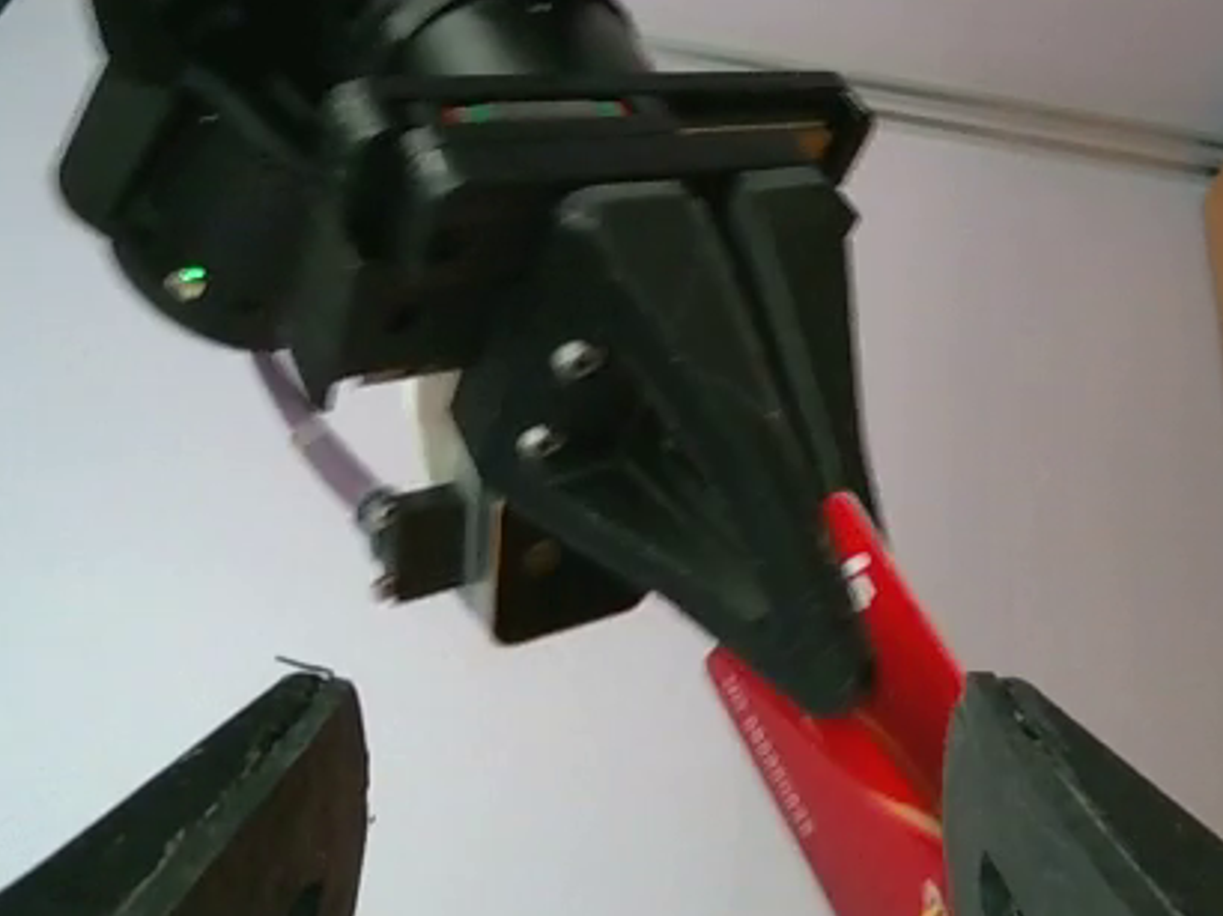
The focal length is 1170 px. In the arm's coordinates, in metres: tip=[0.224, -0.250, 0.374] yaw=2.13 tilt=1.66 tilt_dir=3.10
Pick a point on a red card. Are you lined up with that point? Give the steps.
Red card: at (854, 771)
Going straight down, the gripper lands: right of the image
Gap right in the image ≈ -0.013 m
Gap up in the image ≈ 0.070 m
Image right, in the arm's axes = (cos(yaw), sin(yaw)) = (cos(2.13), sin(2.13)) = (-0.531, 0.848)
Image up, in the arm's axes = (-sin(yaw), cos(yaw)) = (-0.848, -0.531)
Move = gap right · image right + gap up · image up = -0.013 · (-0.531, 0.848) + 0.070 · (-0.848, -0.531) = (-0.052, -0.048) m
New position = tip + move = (0.224, -0.250) + (-0.052, -0.048) = (0.172, -0.298) m
Distance to move = √((-0.052)² + (-0.048)²) = 0.071 m
Lined up (within 0.02 m)? 0.071 ≥ 0.02, so no
